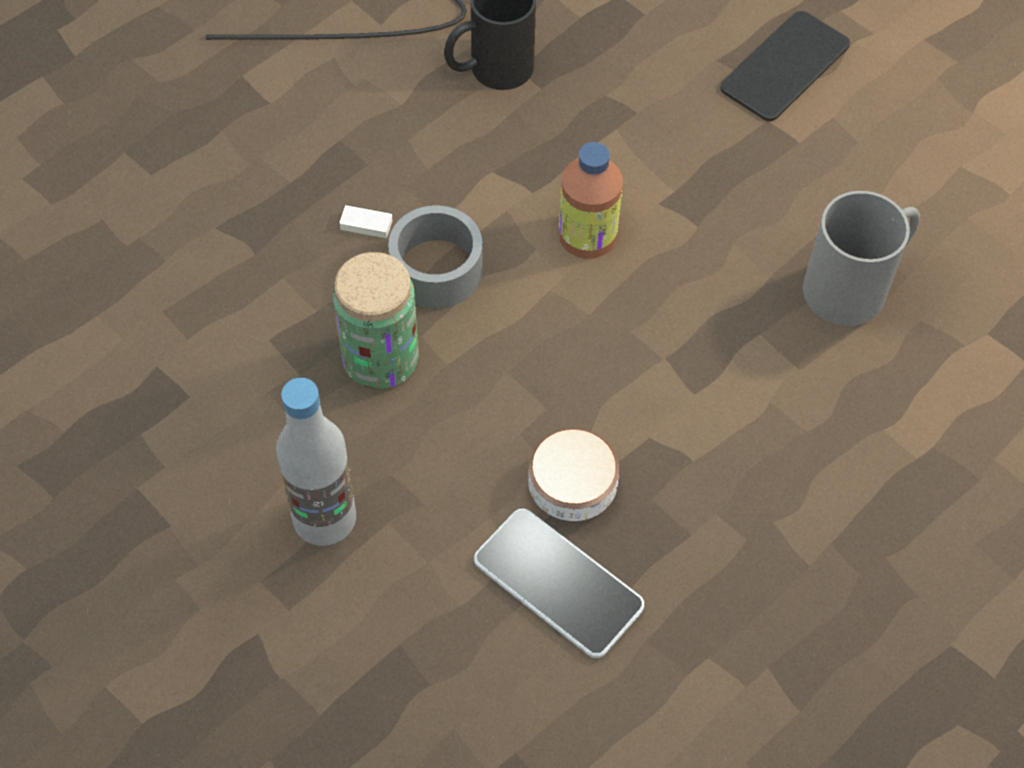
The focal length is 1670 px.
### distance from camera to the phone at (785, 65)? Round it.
approx. 185cm

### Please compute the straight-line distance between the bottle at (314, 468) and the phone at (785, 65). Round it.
approx. 76cm

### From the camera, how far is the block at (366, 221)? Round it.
approx. 173cm

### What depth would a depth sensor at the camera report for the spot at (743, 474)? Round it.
approx. 160cm

